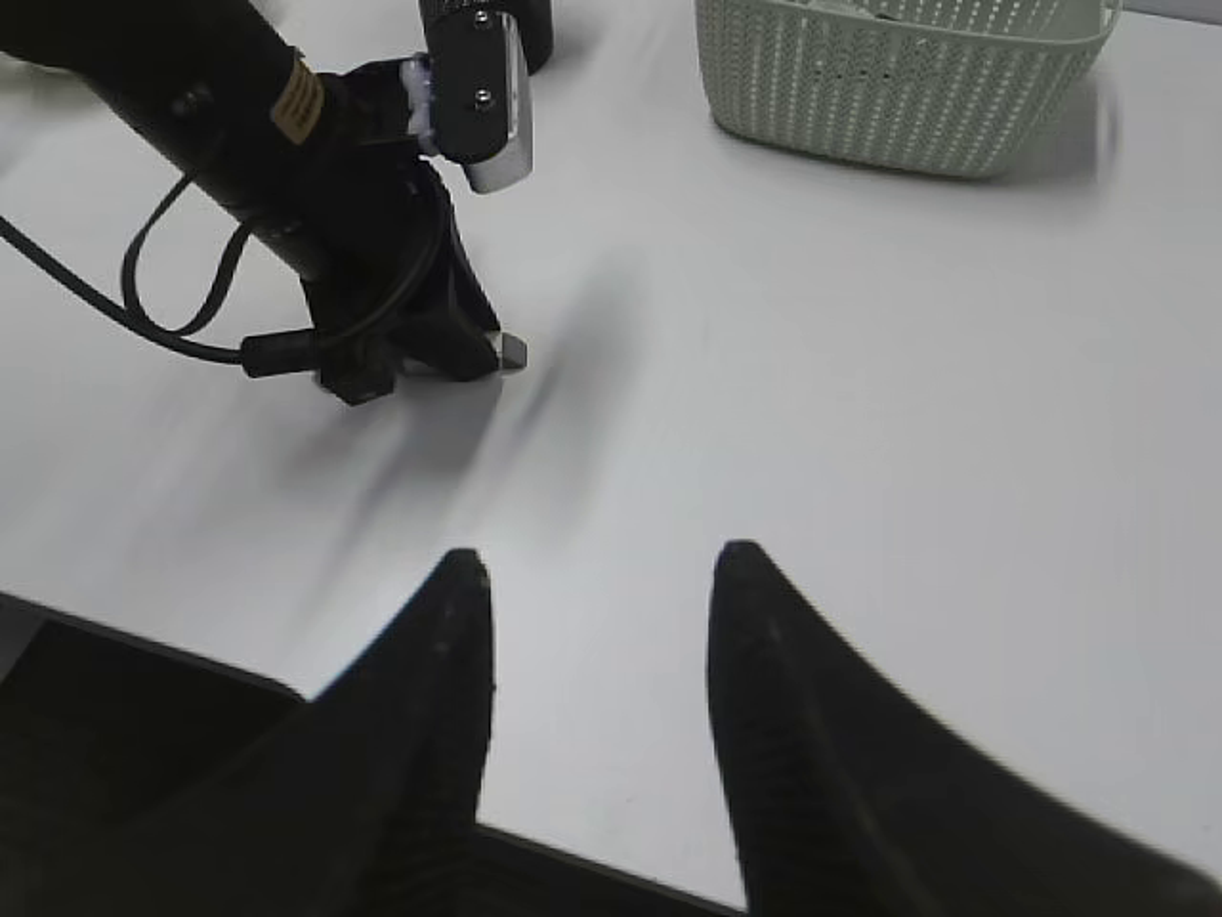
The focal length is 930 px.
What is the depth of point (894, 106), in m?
0.447
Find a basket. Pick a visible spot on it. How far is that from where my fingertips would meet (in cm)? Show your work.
Where the fingertips would meet: at (605, 619), depth: about 12.1 cm
Basket: at (940, 86), depth: about 43.1 cm
Forward = object depth - fingertip depth = 43.1 - 12.1 = 31.0 cm
Right of the fingertips: about 15.0 cm
Down from the fingertips: about -17.9 cm
Total distance = sqrt(forward^2 + right^2 + down^2) = sqrt(31.0^2 + 15.0^2 + (-17.9)^2) = 38.8 cm
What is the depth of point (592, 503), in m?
0.366
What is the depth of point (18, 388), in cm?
40.0
